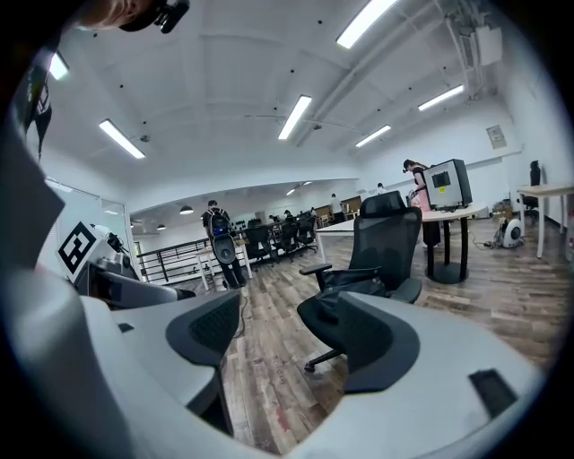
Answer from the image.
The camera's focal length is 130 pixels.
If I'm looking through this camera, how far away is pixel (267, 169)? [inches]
Around 158.1 inches.

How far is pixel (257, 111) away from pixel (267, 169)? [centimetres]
About 168.8 centimetres, straight-line.

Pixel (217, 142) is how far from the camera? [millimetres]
That's 3463 millimetres.

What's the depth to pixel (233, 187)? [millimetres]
I'd say 3616 millimetres.

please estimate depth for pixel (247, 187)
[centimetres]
Close to 383.8 centimetres.

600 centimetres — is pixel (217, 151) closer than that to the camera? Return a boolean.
True

